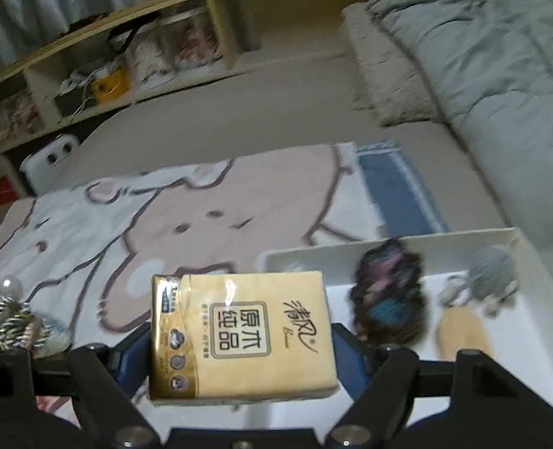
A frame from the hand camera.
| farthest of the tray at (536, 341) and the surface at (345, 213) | The surface at (345, 213). |
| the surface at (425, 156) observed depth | 57.0 centimetres. |
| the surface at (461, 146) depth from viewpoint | 57.7 centimetres. |
